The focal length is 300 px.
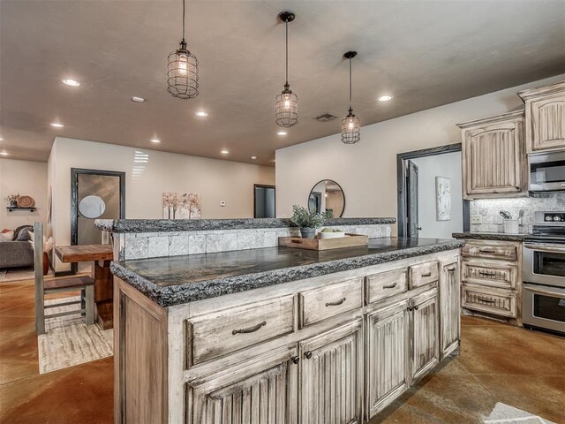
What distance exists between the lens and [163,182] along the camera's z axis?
7.07 meters

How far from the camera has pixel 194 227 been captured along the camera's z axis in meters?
1.66

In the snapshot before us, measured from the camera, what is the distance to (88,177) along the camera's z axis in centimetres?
608

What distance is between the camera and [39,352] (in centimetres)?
264

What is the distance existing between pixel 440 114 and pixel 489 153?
969 mm

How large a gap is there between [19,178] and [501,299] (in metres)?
10.7

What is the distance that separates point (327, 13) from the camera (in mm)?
2184

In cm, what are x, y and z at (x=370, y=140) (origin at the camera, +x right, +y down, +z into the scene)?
(145, -117, 496)

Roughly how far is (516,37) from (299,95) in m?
2.13

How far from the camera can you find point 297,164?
6355 millimetres

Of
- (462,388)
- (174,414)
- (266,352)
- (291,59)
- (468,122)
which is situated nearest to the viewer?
(174,414)

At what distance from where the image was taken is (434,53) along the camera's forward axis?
8.96ft

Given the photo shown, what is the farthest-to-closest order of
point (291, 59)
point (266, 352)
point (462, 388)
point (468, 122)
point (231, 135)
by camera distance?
point (231, 135) → point (468, 122) → point (291, 59) → point (462, 388) → point (266, 352)

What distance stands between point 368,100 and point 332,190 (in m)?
2.05

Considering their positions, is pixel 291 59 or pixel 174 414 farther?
pixel 291 59

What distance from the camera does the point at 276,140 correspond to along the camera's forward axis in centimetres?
603

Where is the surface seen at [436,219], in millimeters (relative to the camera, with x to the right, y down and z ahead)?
(2843, 138, 5547)

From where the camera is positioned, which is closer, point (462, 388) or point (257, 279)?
point (257, 279)

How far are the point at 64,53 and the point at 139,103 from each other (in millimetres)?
1279

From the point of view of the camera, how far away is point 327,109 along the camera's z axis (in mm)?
4211

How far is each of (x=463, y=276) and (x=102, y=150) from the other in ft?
22.1

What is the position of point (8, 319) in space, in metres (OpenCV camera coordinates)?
(-3.14, 1.23, 3.44)

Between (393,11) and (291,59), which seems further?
(291,59)
